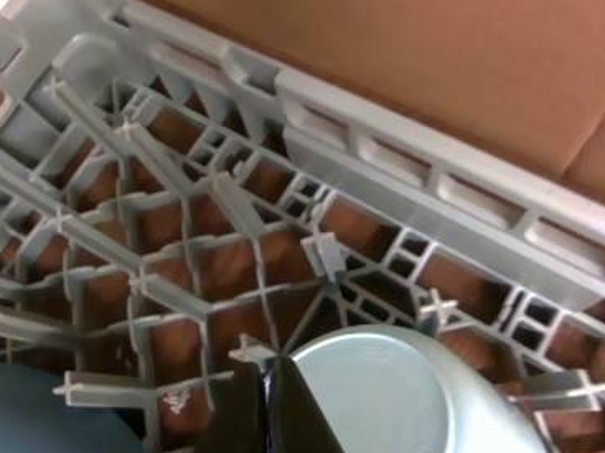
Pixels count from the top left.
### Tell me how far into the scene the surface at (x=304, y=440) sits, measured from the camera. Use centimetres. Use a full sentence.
The surface at (x=304, y=440) lies at roughly 7 cm from the camera.

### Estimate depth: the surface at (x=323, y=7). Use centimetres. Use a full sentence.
The surface at (x=323, y=7) lies at roughly 29 cm from the camera.

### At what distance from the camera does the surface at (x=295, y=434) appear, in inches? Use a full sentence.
The distance from the camera to the surface at (x=295, y=434) is 3 in.

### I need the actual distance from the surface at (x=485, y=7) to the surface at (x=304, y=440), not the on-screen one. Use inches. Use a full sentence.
The direct distance between the surface at (x=485, y=7) and the surface at (x=304, y=440) works out to 9 in.

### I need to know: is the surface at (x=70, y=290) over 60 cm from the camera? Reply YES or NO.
NO

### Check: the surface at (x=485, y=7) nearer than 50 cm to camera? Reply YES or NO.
YES

